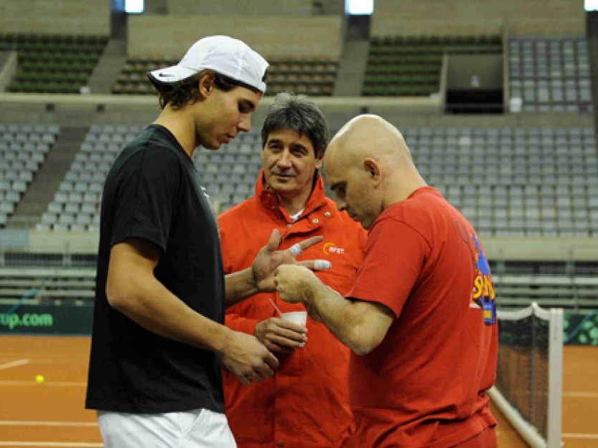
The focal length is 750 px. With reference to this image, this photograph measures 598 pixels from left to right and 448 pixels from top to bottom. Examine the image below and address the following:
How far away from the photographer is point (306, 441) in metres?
3.07

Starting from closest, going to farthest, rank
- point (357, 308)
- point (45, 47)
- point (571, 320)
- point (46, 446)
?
point (357, 308), point (46, 446), point (571, 320), point (45, 47)

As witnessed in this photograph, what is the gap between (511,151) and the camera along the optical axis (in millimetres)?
21392

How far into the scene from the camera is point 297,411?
122 inches

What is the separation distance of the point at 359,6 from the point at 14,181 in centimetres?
1595

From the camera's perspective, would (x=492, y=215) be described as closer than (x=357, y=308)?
No

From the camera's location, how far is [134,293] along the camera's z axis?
2101mm

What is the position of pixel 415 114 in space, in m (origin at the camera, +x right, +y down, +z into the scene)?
(3.66, -3.44, 23.46)

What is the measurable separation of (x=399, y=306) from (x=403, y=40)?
87.4 ft

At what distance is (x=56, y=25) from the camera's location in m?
28.9

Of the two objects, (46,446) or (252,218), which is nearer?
(252,218)

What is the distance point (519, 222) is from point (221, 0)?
15124 millimetres

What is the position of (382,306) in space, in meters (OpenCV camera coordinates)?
(0.26, 0.25, 2.29)

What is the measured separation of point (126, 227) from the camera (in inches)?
82.9

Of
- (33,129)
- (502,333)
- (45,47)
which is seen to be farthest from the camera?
(45,47)

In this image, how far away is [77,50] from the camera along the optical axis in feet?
93.3

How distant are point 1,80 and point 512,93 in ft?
56.9

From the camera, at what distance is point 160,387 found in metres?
2.19

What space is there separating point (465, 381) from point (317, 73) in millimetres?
24445

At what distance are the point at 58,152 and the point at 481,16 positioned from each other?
1555 centimetres

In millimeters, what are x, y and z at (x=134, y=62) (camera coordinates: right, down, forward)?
(-6030, -5926, 27375)

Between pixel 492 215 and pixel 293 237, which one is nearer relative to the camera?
pixel 293 237

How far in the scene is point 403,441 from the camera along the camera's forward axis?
2335 millimetres
